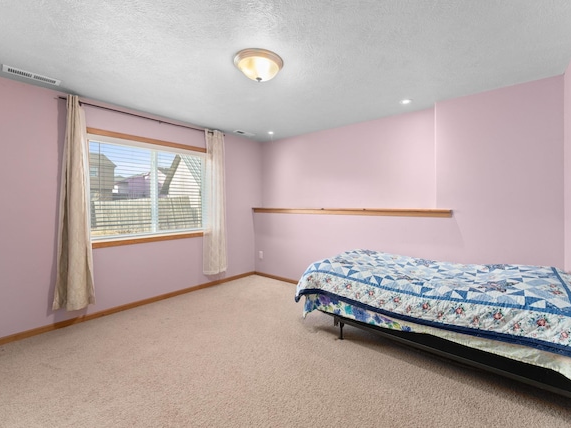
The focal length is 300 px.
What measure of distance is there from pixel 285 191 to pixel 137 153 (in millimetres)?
2109

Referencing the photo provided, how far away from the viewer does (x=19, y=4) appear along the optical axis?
1.77 meters

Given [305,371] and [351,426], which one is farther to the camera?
[305,371]

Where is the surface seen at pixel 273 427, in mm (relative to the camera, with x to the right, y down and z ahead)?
(-66, 1208, 1702)

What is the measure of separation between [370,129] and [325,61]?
1663 mm

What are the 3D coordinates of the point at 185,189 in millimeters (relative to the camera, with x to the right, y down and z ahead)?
(-1356, -335, 4143)

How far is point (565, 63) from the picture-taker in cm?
225

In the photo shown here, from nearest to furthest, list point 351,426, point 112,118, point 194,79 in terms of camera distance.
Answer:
1. point 351,426
2. point 194,79
3. point 112,118

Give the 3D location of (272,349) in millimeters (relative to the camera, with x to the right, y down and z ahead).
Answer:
(-106, 1138, 2526)

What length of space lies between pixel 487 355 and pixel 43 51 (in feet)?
12.4

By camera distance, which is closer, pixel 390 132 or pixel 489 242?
pixel 489 242

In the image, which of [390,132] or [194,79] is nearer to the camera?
[194,79]

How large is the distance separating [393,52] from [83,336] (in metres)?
3.57

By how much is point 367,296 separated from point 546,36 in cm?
219

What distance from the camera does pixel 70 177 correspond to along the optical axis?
9.89 feet

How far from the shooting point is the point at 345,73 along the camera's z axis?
2466 mm

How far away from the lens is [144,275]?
3664 millimetres

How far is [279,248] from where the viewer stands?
15.5ft

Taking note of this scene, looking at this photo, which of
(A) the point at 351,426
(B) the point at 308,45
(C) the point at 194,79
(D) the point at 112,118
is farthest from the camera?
(D) the point at 112,118

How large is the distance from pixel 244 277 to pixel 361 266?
2.50m

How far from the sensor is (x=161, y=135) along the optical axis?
3806 mm

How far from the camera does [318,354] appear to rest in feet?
7.98

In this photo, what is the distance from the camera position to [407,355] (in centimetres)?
238
